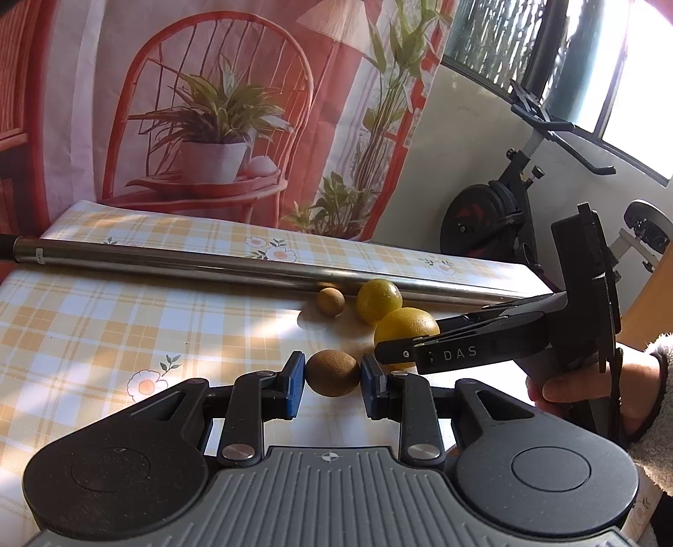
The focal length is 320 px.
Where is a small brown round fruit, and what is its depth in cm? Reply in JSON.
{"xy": [332, 373], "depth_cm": 13.9}
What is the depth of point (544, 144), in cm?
110.6
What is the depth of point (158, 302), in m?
0.257
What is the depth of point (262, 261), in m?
0.309
